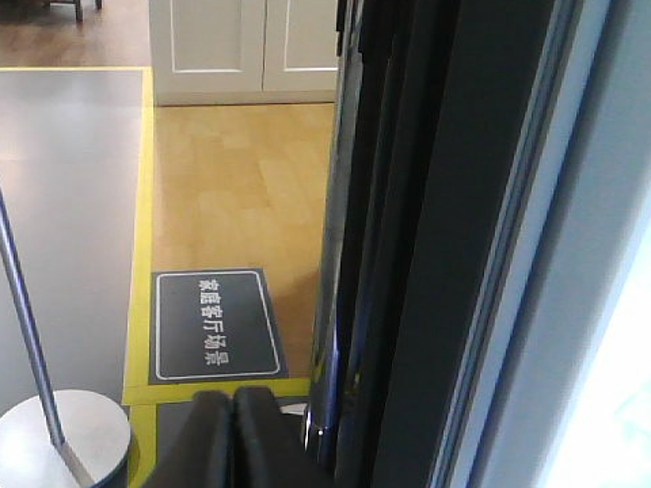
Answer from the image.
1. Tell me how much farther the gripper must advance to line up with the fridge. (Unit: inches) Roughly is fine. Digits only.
7
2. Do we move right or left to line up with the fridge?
right
